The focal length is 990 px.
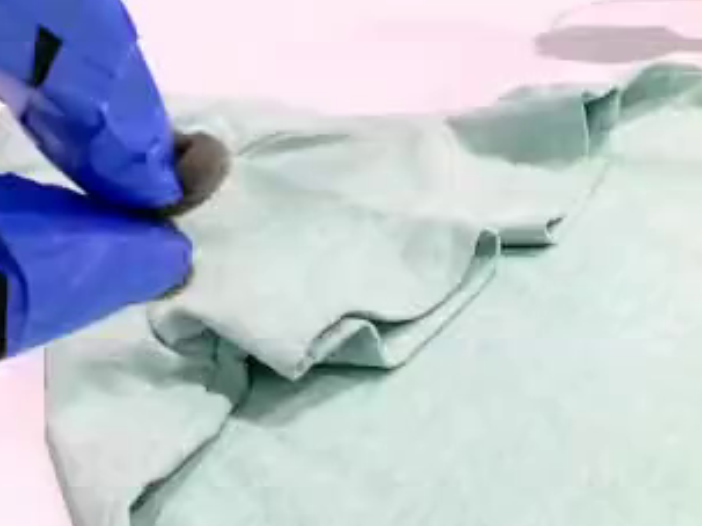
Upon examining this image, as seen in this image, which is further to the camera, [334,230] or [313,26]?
[313,26]

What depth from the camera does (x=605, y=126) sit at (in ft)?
0.73

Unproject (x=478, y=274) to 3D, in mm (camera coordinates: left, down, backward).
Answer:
(-22, 2, -176)

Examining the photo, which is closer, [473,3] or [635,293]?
[635,293]

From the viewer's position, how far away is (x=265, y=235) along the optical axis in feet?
0.62

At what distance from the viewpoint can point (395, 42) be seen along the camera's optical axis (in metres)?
0.31

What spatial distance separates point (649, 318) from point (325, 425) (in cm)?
5.6

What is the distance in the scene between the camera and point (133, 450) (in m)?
0.14

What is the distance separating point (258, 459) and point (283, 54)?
0.663 ft

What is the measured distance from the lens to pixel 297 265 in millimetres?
177

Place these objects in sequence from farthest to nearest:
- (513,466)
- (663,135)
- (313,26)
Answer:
(313,26) → (663,135) → (513,466)

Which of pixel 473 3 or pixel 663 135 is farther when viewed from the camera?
pixel 473 3

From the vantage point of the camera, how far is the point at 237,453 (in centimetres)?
14.4

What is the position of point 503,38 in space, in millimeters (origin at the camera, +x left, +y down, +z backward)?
(-45, -74, -301)

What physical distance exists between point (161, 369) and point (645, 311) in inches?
3.08

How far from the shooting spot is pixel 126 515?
0.432 ft

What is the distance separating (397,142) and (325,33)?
0.425ft

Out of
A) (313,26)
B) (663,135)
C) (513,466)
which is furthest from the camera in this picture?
(313,26)

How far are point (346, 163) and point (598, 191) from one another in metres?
0.05

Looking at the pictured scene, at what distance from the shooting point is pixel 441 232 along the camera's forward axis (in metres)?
0.18

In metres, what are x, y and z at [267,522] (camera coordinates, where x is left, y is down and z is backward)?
(0.011, 0.038, -0.132)

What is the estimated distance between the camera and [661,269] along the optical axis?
0.571 feet
